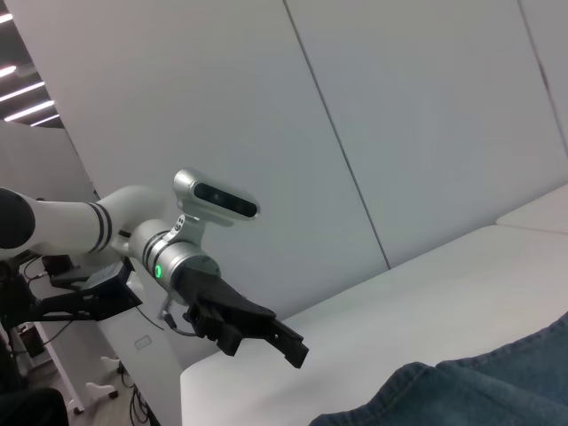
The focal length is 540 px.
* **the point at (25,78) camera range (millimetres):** 3846
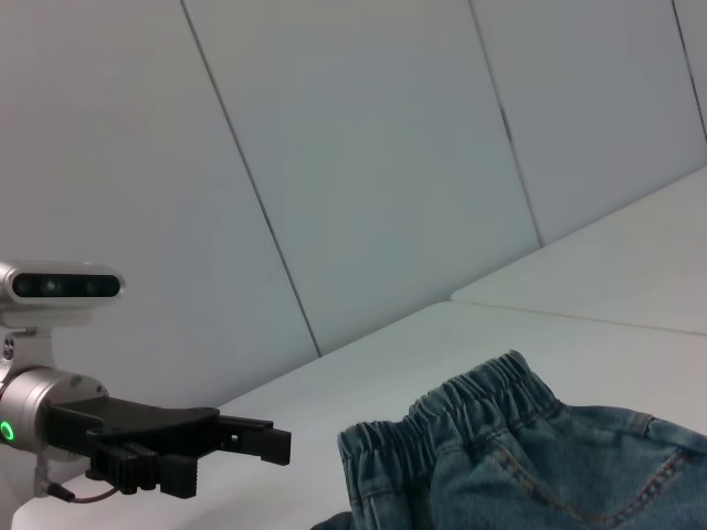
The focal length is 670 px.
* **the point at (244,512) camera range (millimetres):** 530
